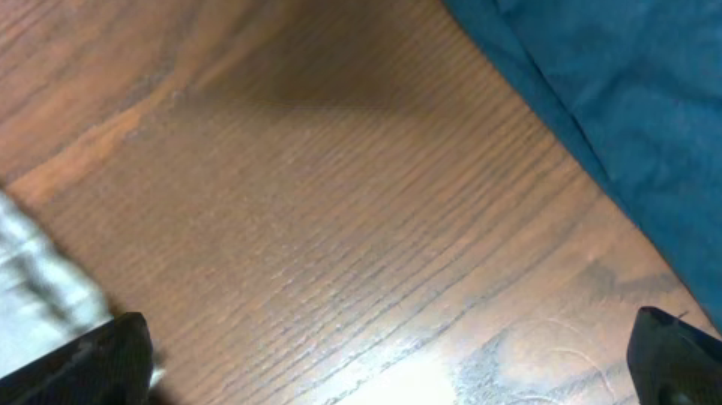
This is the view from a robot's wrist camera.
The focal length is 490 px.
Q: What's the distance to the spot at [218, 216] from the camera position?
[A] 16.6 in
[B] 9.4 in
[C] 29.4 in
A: B
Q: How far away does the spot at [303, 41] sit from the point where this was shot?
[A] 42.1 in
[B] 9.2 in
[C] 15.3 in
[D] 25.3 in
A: B
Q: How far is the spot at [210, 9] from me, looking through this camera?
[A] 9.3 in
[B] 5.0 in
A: A
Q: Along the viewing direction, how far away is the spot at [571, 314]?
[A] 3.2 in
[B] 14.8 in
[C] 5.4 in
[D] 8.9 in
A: D
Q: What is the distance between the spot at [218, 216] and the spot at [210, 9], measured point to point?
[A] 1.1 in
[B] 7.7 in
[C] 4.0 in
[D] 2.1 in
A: C
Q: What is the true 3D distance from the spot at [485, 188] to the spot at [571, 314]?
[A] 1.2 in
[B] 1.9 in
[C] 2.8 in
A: C
